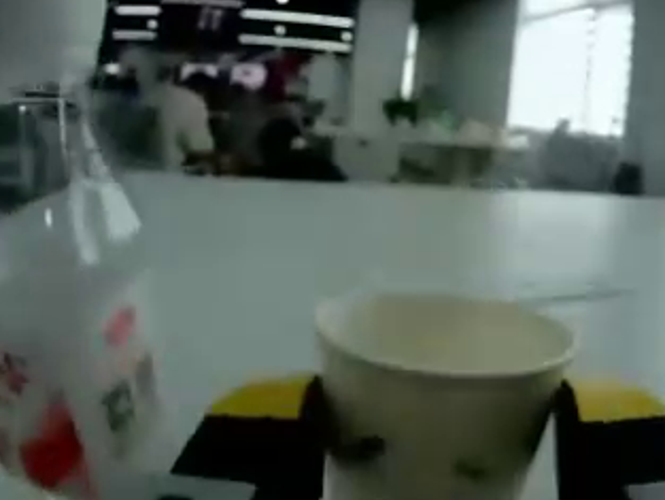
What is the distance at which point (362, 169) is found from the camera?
9.868 ft

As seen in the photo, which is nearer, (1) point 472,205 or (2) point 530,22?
(1) point 472,205

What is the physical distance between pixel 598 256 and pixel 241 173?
2.30 meters

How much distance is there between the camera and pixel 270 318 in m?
0.33

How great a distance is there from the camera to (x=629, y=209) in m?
0.86

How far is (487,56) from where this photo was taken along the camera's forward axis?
15.338ft

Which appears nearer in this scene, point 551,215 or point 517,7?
point 551,215

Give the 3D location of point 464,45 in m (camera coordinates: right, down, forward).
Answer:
(1.612, -2.592, 5.137)

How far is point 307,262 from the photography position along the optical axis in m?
0.46

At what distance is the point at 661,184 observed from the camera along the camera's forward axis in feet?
3.81

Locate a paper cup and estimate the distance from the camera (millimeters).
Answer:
[436,437], 86 millimeters

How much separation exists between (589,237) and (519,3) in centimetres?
453.9

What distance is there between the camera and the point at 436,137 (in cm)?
325.2

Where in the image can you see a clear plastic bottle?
[54, 309]

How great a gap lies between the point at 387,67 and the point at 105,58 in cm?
353.4

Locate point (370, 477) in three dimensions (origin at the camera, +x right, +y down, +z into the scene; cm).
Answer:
(0.6, 5.4, 9.8)

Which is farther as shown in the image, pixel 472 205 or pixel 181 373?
pixel 472 205

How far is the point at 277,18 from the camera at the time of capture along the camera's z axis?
5.06 meters

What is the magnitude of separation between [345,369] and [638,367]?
26.2 centimetres
